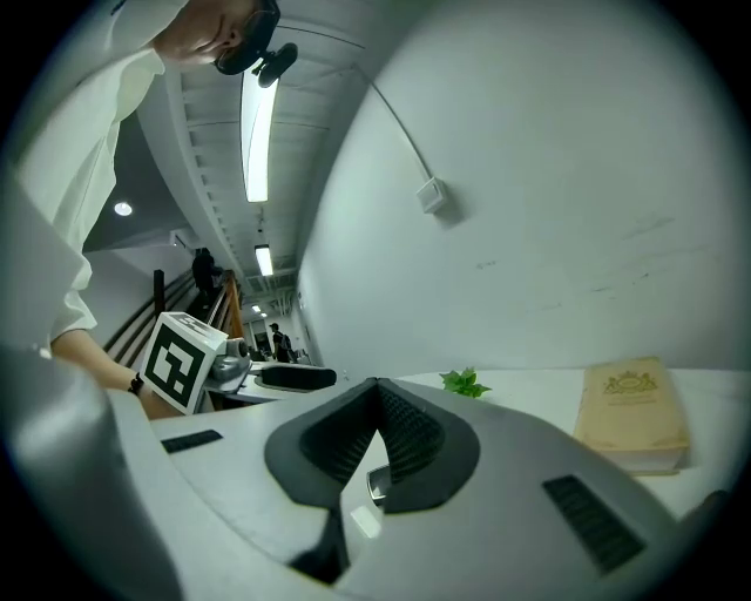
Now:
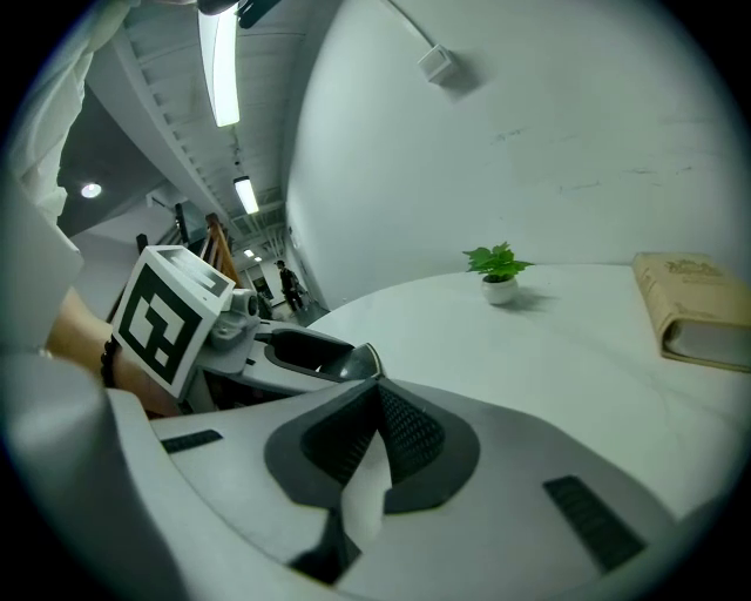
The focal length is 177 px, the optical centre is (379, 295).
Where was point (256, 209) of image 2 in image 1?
[270, 272]
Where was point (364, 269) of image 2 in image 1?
[365, 350]
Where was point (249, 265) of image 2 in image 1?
[254, 319]
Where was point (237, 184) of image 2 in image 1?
[257, 250]
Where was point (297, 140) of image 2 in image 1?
[315, 223]
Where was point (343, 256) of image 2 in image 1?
[347, 333]
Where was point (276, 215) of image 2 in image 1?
[288, 279]
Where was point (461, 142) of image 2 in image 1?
[448, 266]
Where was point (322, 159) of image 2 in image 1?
[335, 247]
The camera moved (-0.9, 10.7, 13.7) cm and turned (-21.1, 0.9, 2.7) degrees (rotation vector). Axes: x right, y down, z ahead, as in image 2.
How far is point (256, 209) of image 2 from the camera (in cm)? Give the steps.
Match in image 1: (270, 272)
Lens distortion: too large to triangulate
Depth ≈ 264.8 cm
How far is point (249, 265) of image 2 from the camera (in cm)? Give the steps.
Match in image 1: (254, 319)
Lens distortion: too large to triangulate
Depth ≈ 441.5 cm
